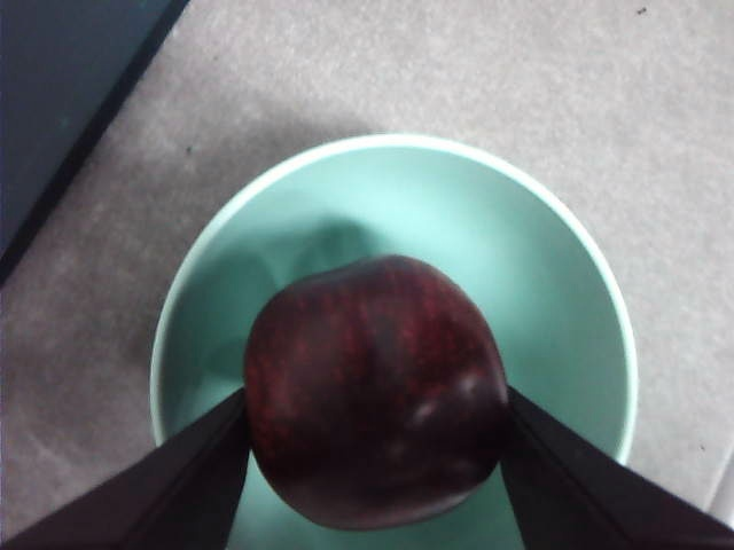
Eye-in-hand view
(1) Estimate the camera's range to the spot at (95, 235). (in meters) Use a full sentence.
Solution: Relative to the camera, the spot at (95, 235) sits at a depth of 0.180 meters.
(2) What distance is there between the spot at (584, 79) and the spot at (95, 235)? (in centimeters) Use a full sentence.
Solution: Measured point to point, the spot at (584, 79) and the spot at (95, 235) are 18.7 centimeters apart.
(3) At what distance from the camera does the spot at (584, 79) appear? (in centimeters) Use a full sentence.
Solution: Measured from the camera, the spot at (584, 79) is 19.9 centimeters away.
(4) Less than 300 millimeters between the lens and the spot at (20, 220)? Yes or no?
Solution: yes
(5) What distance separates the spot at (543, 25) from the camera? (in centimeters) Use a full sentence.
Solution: The spot at (543, 25) sits 20.0 centimeters from the camera.
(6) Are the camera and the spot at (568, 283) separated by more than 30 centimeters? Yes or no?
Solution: no
